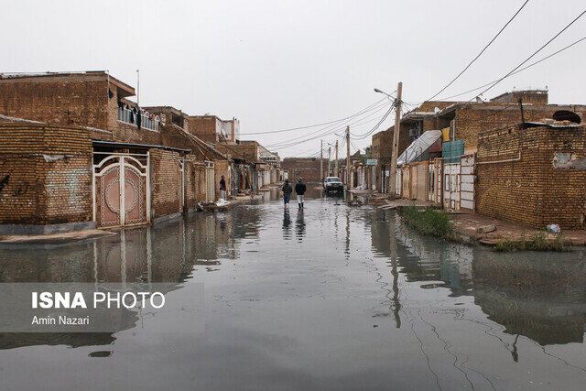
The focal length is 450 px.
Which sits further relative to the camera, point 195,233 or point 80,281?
point 195,233

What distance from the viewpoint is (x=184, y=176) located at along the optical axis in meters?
21.2

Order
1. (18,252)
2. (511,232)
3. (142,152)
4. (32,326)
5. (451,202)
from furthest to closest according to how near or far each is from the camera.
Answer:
(451,202) > (142,152) > (511,232) > (18,252) > (32,326)

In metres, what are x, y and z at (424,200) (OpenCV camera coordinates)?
(7.87, 0.27, 26.83)

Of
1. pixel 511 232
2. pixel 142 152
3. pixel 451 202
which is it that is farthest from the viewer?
pixel 451 202

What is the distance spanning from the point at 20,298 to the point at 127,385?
3614mm

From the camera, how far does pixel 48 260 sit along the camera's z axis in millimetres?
9328

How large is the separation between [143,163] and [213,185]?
42.8 feet

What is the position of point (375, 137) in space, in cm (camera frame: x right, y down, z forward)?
(919, -640, 4966)

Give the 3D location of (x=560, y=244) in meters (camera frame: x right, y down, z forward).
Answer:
(6.12, 1.11, 10.24)

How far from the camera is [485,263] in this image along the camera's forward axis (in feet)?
29.6

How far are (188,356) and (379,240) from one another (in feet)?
28.7

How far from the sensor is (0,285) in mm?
7281

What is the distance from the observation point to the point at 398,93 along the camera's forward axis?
27.2 meters

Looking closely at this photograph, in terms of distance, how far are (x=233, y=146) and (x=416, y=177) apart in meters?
31.6

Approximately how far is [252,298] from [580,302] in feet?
15.2

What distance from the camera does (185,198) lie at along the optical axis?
21.2 meters

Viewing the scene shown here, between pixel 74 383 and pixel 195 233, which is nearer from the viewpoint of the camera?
pixel 74 383

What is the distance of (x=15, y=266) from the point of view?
28.5 ft

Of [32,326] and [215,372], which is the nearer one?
[215,372]

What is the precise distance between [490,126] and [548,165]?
18646mm

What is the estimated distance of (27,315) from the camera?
5.75m

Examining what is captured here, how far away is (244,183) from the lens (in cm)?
4344
